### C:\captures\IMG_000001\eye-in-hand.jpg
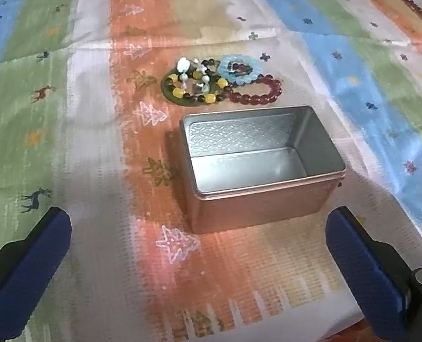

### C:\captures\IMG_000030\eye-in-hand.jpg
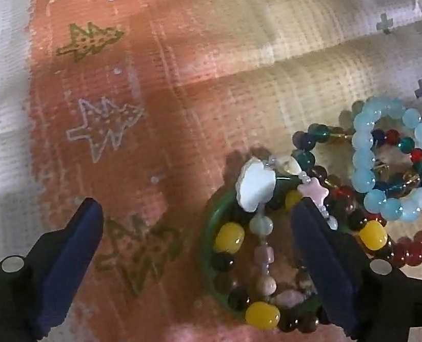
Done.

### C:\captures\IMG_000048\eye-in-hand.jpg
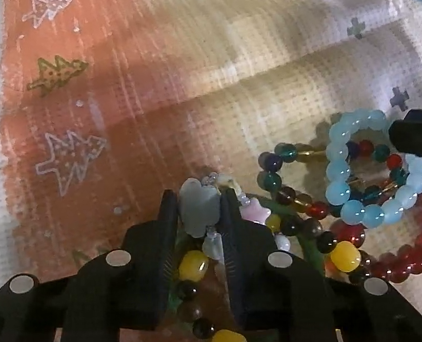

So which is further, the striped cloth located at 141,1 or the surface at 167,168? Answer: The striped cloth located at 141,1.
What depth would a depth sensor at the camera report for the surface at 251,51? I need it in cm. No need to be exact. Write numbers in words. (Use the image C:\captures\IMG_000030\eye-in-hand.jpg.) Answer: Seventeen centimetres.
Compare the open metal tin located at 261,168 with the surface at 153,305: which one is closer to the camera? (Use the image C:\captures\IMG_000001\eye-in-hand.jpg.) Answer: The surface at 153,305.
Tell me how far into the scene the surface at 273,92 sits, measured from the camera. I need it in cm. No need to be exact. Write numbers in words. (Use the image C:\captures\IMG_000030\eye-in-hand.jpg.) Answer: Sixteen centimetres.
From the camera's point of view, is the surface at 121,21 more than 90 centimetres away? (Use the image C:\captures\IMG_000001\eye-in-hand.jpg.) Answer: No.
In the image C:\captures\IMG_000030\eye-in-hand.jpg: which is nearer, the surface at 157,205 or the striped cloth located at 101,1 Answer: The surface at 157,205.
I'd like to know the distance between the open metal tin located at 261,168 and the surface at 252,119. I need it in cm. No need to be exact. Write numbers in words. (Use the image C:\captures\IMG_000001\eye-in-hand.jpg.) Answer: Six centimetres.
